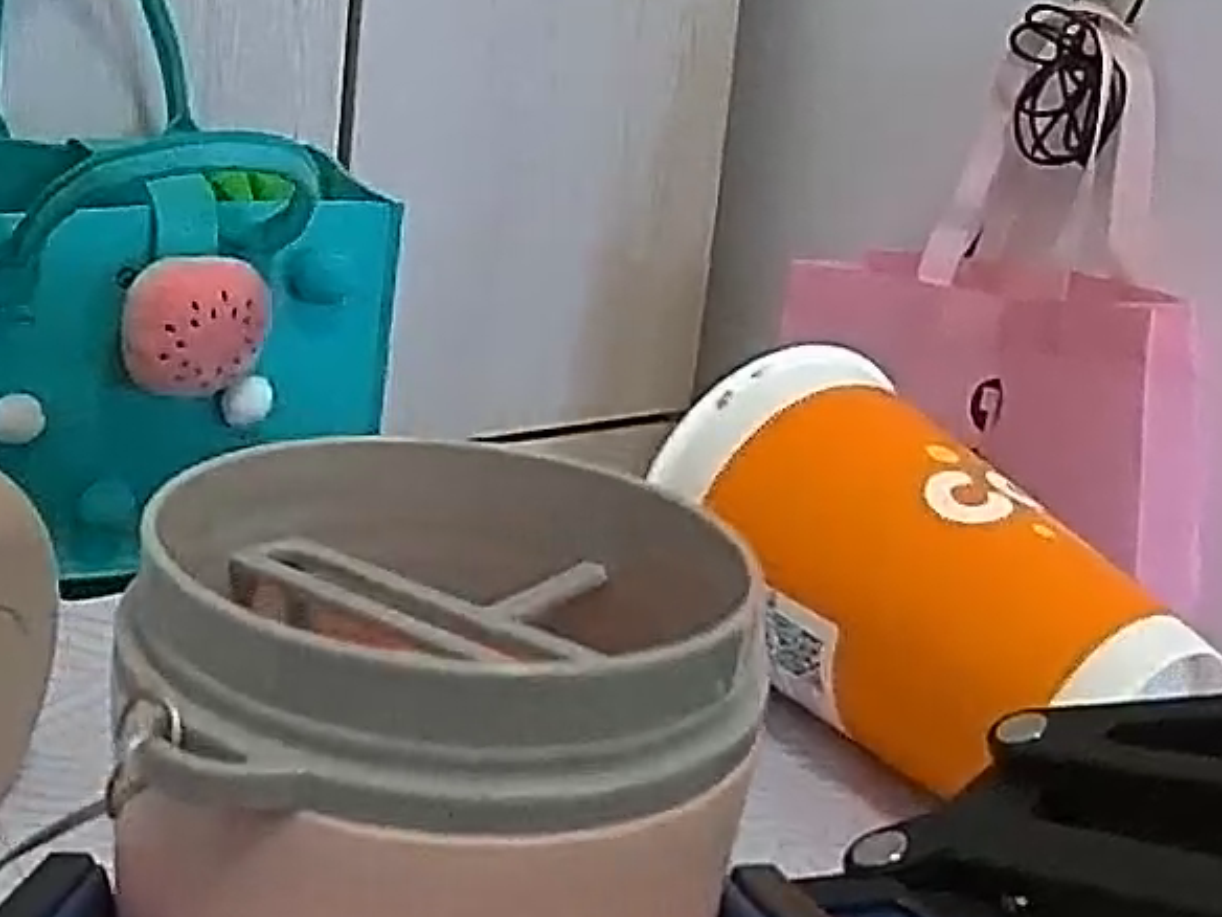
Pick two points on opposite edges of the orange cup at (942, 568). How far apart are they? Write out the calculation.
Actual span ≈ 6.8 cm
Endpoints: (821, 714), (1013, 484)
Span in pixels = sqrt((1013 - 821)^2 + (714 - 484)^2) = 300 px
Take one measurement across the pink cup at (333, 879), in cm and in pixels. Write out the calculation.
Actual span ≈ 5.3 cm
Endpoints: (115, 877), (722, 883)
Span in pixels = sqrt((722 - 115)^2 + (883 - 877)^2) = 607 px
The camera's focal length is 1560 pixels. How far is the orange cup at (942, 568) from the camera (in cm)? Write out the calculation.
Depth = focal length * actual span / span in pixels = 1560 * 6.8 / 300 = 35.4 cm
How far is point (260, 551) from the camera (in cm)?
14.7
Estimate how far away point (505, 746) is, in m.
0.116
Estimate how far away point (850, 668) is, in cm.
33.8
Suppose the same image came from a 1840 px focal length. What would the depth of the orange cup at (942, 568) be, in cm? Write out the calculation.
Depth = focal length * actual span / span in pixels = 1840 * 6.8 / 300 = 41.7 cm
